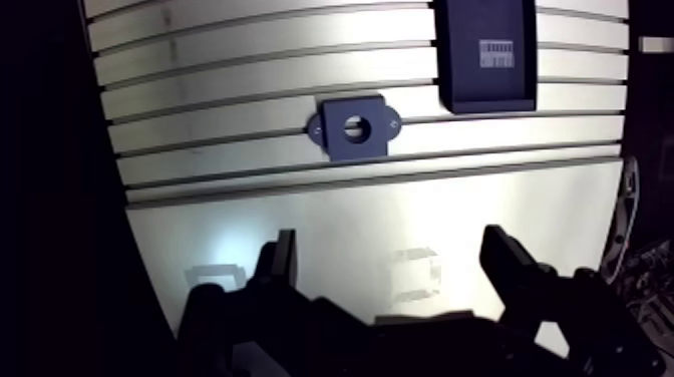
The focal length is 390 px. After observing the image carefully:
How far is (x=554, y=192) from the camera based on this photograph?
516 millimetres

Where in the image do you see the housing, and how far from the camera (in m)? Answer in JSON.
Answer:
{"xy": [352, 126], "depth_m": 0.490}

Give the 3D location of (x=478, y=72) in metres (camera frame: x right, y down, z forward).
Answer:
(0.203, -0.155, 0.453)

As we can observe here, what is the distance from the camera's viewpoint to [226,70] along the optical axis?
0.46m

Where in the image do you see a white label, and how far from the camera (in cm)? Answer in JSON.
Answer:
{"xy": [495, 52], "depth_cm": 44.2}

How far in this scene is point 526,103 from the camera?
1.469 ft

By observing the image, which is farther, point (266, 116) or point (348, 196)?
point (348, 196)

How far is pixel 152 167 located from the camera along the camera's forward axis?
50.7cm

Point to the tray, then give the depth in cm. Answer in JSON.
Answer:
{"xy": [472, 84], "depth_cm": 46.0}

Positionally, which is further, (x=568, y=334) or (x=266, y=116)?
(x=266, y=116)

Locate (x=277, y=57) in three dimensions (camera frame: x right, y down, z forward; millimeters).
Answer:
(-56, -168, 457)

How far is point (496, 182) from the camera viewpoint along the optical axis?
1.672ft

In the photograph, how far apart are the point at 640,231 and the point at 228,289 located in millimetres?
2289

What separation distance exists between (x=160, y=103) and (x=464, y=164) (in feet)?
1.39

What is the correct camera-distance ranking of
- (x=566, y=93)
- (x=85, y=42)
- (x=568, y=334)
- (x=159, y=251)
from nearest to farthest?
(x=568, y=334), (x=85, y=42), (x=566, y=93), (x=159, y=251)

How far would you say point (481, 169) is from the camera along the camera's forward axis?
51.2 cm

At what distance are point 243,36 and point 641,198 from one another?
220.7 cm

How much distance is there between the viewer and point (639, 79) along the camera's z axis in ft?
4.04

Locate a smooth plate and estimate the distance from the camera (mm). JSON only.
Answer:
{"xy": [401, 221], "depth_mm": 532}

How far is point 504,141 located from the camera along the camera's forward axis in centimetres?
49.8

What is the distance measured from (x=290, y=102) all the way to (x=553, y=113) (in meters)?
0.38
